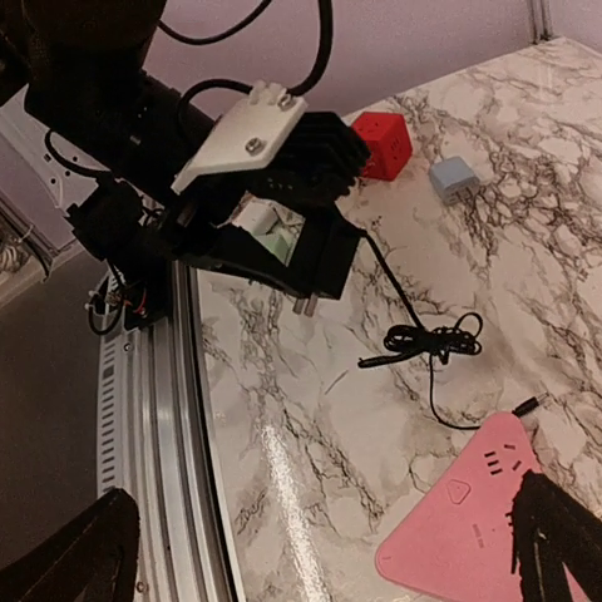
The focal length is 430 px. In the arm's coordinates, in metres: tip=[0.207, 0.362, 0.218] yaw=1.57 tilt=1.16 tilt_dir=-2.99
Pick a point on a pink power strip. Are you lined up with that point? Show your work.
Pink power strip: at (449, 552)
Where the gripper would land if lowered straight down: (415, 558)
Error right in the picture ≈ 0.020 m
Error up in the picture ≈ 0.001 m
Picture right, in the arm's axes = (cos(yaw), sin(yaw)) = (cos(1.57), sin(1.57)) = (0.001, 1.000)
Picture up, in the arm's axes = (-sin(yaw), cos(yaw)) = (-1.000, 0.001)
Move = error right · picture right + error up · picture up = 0.020 · (0.001, 1.000) + 0.001 · (-1.000, 0.001) = (-0.001, 0.020) m
Target = tip + move = (0.207, 0.362) + (-0.001, 0.020) = (0.206, 0.382) m
Length of the move = √((-0.001)² + 0.020²) = 0.02002 m
Lined up (within 0.02 m)? 0.02002 ≥ 0.02, so no
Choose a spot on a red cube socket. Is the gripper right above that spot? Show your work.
Red cube socket: at (383, 131)
Where the gripper would land if lowered straight down: (415, 558)
Error right in the picture ≈ 0.028 m, ignoring height (the point only appears left of the landing spot because of the viewpoint)
Error up in the picture ≈ 0.413 m
Picture right, in the arm's axes = (cos(yaw), sin(yaw)) = (cos(1.57), sin(1.57)) = (0.001, 1.000)
Picture up, in the arm's axes = (-sin(yaw), cos(yaw)) = (-1.000, 0.001)
Move = error right · picture right + error up · picture up = 0.028 · (0.001, 1.000) + 0.413 · (-1.000, 0.001) = (-0.413, 0.028) m
Target = tip + move = (0.207, 0.362) + (-0.413, 0.028) = (-0.206, 0.390) m
Length of the move = √((-0.413)² + 0.028²) = 0.414 m
Lined up (within 0.02 m)? 0.414 ≥ 0.02, so no
